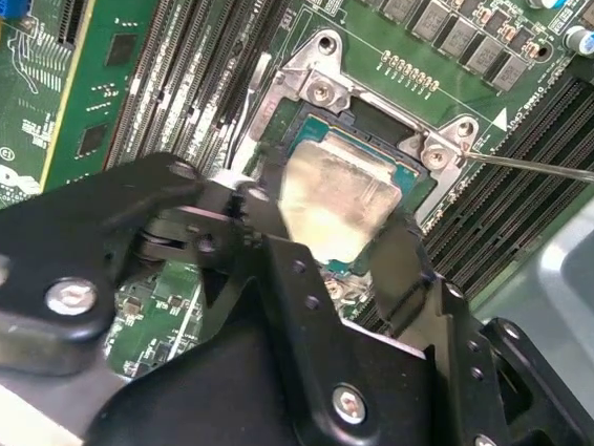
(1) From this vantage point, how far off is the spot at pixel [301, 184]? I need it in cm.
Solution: The camera sees the spot at pixel [301, 184] at a depth of 14 cm.
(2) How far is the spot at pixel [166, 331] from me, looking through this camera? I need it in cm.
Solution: The z-distance from the camera to the spot at pixel [166, 331] is 20 cm.
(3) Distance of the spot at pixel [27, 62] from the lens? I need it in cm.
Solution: Relative to the camera, the spot at pixel [27, 62] sits at a depth of 13 cm.
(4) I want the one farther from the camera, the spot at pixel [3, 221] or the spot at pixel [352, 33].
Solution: As for the spot at pixel [3, 221] and the spot at pixel [352, 33], the farther away is the spot at pixel [352, 33].
